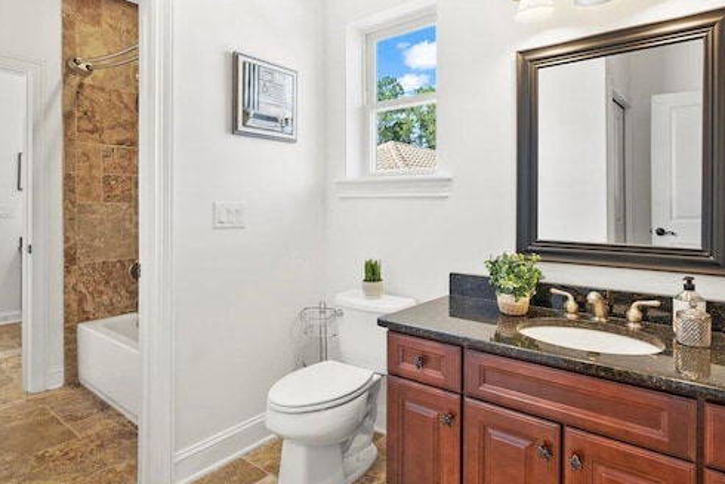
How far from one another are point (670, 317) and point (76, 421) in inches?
117

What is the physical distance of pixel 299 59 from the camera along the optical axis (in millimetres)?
2482

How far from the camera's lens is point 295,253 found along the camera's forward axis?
2.54 metres

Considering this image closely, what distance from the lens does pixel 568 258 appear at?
182 centimetres

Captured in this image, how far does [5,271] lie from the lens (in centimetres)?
490

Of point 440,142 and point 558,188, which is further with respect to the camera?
point 440,142

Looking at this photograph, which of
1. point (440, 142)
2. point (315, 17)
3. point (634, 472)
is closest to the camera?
point (634, 472)

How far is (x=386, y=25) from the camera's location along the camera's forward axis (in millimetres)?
2464

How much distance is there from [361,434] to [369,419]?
0.36ft

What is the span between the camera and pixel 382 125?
2.59 m

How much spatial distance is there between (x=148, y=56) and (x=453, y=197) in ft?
4.74

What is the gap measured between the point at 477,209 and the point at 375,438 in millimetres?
1315

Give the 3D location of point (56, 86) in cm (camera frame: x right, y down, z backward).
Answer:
(-198, -102, -300)

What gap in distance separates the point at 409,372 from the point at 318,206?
1.29 metres

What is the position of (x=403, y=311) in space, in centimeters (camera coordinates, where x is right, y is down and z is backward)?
(16, 27, -179)

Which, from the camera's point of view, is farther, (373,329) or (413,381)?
(373,329)

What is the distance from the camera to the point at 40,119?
2947 mm

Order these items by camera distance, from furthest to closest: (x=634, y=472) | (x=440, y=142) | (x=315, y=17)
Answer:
(x=315, y=17)
(x=440, y=142)
(x=634, y=472)

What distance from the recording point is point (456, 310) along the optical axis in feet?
6.04

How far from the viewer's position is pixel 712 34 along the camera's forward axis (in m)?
1.44

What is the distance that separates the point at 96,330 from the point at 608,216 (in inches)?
117

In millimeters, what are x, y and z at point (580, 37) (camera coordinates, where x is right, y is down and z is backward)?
(856, -801, -1727)

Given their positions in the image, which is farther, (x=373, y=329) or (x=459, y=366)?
(x=373, y=329)
